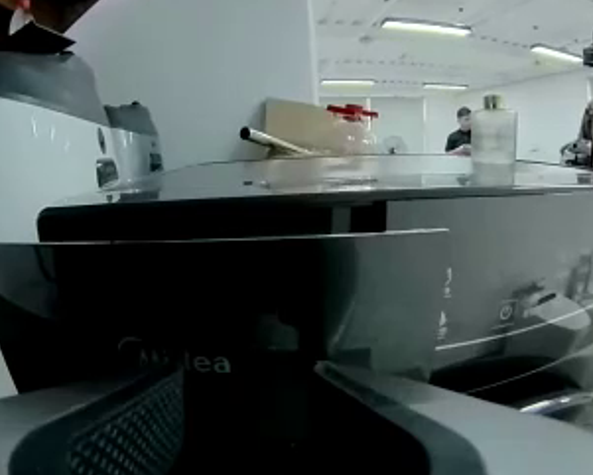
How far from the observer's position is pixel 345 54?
460.6 centimetres

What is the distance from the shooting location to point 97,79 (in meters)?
1.205

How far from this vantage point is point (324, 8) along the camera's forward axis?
3122 millimetres

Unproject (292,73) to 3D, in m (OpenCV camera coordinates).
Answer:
(-0.002, -0.876, 1.466)

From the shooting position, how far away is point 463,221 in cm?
15.4

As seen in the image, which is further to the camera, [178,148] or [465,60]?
[465,60]

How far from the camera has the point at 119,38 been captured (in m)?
1.162

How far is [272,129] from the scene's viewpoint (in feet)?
4.638

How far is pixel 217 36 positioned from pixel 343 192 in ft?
5.219

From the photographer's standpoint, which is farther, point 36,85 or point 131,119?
point 131,119

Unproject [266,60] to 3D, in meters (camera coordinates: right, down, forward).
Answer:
(-0.134, -0.936, 1.407)

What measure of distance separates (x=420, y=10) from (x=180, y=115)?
3.652 meters

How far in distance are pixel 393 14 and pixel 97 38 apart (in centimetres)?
368.7

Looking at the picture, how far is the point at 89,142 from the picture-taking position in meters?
0.410

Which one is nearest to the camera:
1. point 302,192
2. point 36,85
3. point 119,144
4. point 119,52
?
point 302,192

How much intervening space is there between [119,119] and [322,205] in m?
1.045

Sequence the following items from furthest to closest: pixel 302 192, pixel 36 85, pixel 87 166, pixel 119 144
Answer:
1. pixel 119 144
2. pixel 87 166
3. pixel 36 85
4. pixel 302 192

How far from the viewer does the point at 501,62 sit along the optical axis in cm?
450.6

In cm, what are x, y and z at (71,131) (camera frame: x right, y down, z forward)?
(-33.5, -16.1, 35.2)

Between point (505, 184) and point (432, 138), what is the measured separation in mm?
7560

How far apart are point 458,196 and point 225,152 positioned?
149.0cm

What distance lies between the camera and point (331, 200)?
0.476 feet

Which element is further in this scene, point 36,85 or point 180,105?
point 180,105
